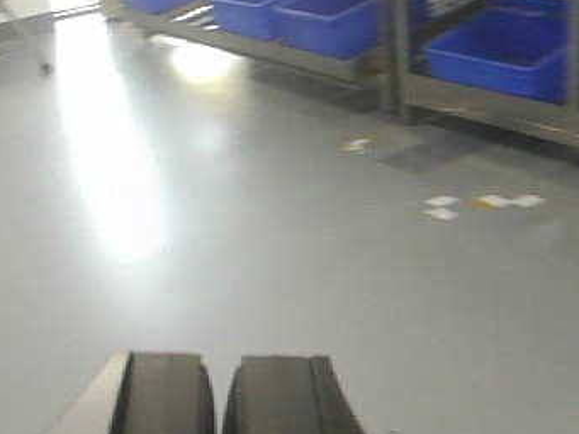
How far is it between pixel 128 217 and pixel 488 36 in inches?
53.15

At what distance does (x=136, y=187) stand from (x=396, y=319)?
112.7 cm

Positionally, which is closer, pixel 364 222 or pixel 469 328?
pixel 469 328

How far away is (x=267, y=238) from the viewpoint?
7.341 feet

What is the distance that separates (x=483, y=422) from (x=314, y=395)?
4.867 feet

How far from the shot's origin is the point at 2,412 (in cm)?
161.8

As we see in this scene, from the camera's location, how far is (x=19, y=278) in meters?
2.140

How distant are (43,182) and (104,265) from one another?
72.8 centimetres

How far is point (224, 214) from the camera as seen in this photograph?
7.877ft

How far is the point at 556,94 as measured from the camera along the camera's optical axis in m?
2.426

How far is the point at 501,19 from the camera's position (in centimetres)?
286.2

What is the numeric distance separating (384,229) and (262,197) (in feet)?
1.403

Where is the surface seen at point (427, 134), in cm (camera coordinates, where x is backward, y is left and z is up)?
(-283.6, -44.8, 27.2)

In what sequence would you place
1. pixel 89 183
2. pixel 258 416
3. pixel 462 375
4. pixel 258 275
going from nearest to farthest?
pixel 258 416 → pixel 462 375 → pixel 258 275 → pixel 89 183

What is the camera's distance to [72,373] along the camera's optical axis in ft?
5.657

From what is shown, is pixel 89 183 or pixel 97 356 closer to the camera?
pixel 97 356

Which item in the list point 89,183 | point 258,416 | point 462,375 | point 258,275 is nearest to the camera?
point 258,416

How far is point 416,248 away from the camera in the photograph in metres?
2.118

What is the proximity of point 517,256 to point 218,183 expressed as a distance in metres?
0.968

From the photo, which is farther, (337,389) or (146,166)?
(146,166)

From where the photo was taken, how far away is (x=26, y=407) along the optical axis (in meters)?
1.627

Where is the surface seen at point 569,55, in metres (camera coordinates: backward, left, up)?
(-2.303, -0.725, 0.424)

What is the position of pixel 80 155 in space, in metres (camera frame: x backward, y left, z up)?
(-2.966, 0.751, 0.225)
